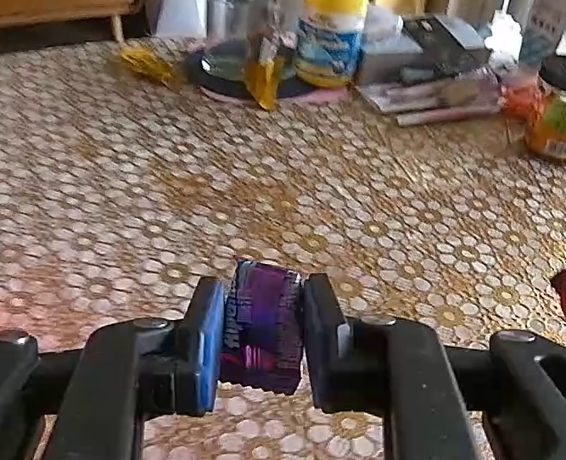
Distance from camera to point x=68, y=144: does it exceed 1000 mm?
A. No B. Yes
A
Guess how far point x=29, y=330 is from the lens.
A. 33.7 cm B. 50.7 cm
A
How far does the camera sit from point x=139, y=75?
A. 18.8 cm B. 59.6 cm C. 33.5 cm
B
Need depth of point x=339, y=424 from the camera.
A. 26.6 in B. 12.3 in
B
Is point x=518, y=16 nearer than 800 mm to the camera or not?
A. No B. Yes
A
